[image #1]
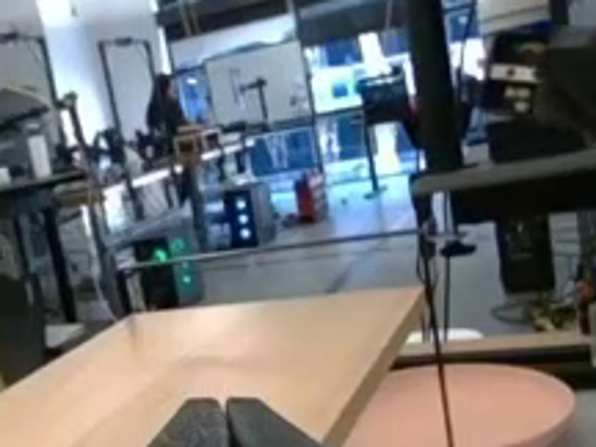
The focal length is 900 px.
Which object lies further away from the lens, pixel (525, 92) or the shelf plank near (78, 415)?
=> My answer is pixel (525, 92).
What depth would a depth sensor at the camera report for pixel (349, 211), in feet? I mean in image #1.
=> The camera is 15.6 feet from pixel (349, 211).
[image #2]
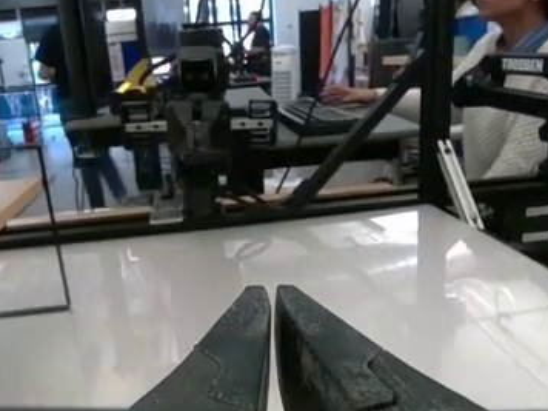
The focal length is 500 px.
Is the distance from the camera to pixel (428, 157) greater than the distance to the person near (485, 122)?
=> No
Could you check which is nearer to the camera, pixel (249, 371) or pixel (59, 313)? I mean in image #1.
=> Pixel (249, 371), it seems.
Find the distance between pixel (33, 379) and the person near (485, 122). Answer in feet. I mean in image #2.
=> Roughly 2.8 feet.
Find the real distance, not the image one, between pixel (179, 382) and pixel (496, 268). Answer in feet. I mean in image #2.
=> ~1.9 feet
